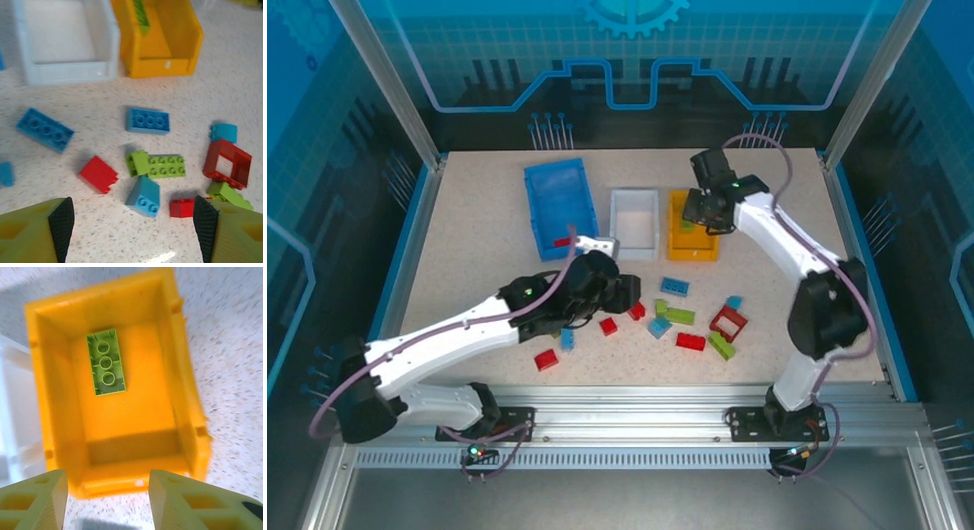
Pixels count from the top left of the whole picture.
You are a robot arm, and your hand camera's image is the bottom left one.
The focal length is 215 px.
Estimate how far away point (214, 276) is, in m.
0.222
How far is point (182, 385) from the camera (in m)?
0.155
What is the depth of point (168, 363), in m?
0.196
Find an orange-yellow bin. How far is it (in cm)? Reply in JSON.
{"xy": [184, 404], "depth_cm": 16.1}
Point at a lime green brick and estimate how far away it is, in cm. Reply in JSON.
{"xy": [106, 368], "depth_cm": 21.3}
